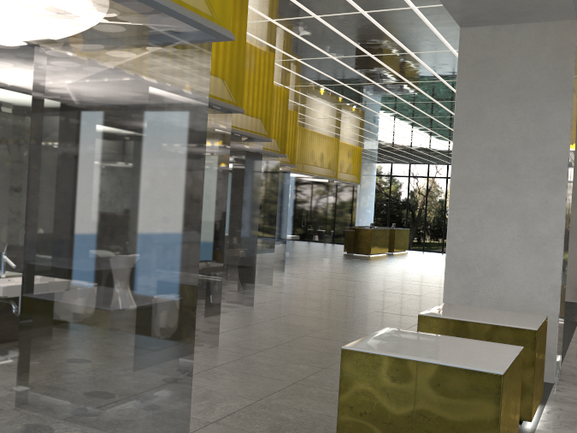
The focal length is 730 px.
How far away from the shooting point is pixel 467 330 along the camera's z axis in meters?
9.23

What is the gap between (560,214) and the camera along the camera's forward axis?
1183cm

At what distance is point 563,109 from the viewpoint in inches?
465

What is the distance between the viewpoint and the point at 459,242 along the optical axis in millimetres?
12322

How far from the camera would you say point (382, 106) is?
2528cm

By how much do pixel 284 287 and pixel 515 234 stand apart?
10.8 m

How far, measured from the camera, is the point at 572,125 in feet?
39.3

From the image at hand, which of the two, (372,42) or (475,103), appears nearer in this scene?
(475,103)

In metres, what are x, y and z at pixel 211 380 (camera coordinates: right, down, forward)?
(-1.03, 2.17, 9.70)

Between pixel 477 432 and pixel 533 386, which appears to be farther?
pixel 533 386

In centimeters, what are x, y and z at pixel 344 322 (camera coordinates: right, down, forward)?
(111, 224, 1609)

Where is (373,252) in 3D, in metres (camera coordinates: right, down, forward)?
(4.51, 2.02, 42.50)

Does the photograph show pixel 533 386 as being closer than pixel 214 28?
No

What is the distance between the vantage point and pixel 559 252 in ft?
38.8

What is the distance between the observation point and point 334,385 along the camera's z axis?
10.2m

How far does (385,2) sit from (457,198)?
11.5ft

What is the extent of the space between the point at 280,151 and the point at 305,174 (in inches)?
430

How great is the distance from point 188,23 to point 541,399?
6925 mm

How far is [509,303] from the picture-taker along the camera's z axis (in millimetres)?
12061

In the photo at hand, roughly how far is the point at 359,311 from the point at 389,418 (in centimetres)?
1152

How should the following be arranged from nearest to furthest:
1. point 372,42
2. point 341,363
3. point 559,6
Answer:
point 341,363, point 559,6, point 372,42

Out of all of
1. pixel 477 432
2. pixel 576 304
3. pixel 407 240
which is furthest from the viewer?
pixel 407 240

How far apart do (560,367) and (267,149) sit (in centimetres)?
1039
